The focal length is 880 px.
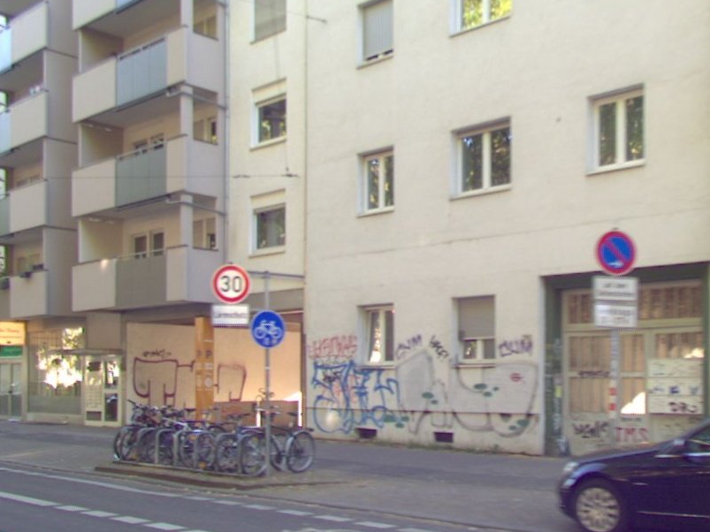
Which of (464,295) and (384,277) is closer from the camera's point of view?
(464,295)

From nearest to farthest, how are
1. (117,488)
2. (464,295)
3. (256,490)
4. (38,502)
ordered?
1. (38,502)
2. (256,490)
3. (117,488)
4. (464,295)

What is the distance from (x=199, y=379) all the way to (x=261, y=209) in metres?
5.04

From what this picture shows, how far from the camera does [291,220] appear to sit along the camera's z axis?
887 inches

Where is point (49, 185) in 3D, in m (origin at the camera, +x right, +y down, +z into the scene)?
(-9.72, -2.43, 29.29)

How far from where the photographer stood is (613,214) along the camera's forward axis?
15.8 m

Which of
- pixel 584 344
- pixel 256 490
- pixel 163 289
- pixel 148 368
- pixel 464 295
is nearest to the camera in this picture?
pixel 256 490

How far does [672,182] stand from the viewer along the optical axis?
1506cm

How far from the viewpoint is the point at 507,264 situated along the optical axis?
56.9 ft

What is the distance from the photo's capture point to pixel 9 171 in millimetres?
33894

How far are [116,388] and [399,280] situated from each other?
14.5m

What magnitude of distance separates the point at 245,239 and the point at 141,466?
9030 millimetres

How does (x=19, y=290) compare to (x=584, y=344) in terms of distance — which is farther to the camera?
(x=19, y=290)

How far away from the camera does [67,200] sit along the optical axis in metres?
29.6

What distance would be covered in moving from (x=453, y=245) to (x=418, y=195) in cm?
150

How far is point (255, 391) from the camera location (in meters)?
31.1

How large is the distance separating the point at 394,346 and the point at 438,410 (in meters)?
1.83

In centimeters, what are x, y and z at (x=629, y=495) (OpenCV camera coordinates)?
(274, 221, 846)

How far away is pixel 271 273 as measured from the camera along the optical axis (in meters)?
22.9

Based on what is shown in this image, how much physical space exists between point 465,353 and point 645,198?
5.06 meters

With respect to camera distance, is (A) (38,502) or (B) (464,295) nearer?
(A) (38,502)

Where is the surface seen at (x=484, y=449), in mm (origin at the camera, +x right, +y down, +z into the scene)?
(2612, 3594, 17392)

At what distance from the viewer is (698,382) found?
14.8 m
